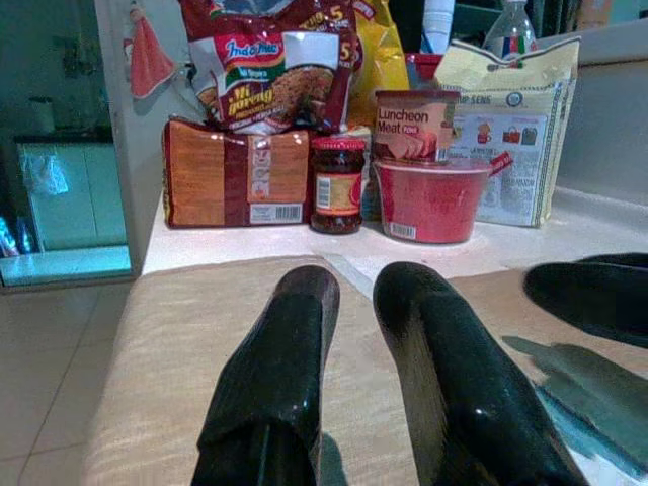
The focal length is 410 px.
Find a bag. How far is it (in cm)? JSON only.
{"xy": [273, 73], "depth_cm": 43.6}
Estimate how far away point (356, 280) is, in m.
0.34
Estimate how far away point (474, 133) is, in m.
0.49
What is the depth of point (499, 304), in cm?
30.4
